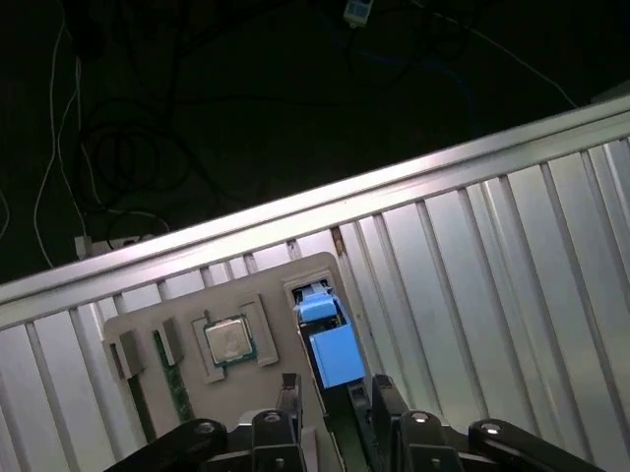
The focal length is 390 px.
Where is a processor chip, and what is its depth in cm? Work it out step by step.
Position in the image: (228, 334)
Edge pixels: (224, 321), (235, 360)
Size in pixels = √((235 − 224)² + (360 − 321)²) = 41 px
True size ≈ 3.4 cm
Depth = focal length × true size ÷ size in pixels = 390 × 3.4 ÷ 41 = 32.3 cm
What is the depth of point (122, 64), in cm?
116.5
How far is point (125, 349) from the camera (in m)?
0.310
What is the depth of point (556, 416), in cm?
34.8
